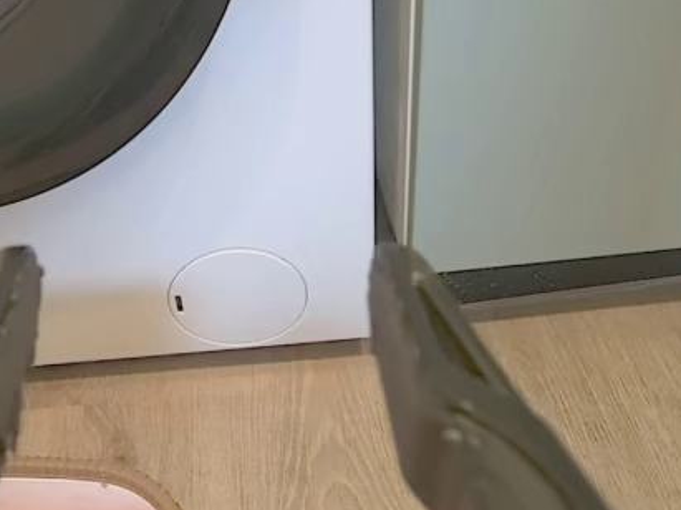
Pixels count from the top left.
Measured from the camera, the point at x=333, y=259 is 25.8 inches away.
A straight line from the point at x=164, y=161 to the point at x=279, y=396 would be 9.6 inches long.
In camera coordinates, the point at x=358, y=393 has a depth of 28.2 inches.
